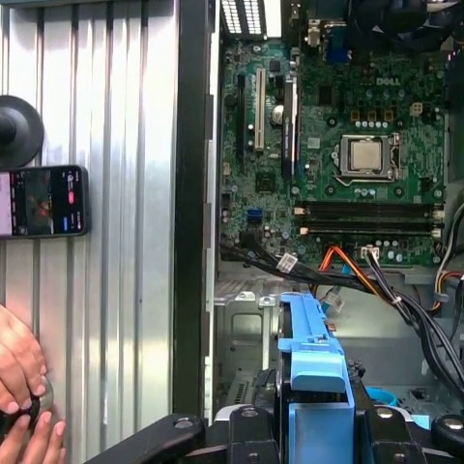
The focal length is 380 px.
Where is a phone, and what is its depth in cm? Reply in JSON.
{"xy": [40, 202], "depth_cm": 42.2}
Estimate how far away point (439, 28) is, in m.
0.337
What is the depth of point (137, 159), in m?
0.435
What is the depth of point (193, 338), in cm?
26.3
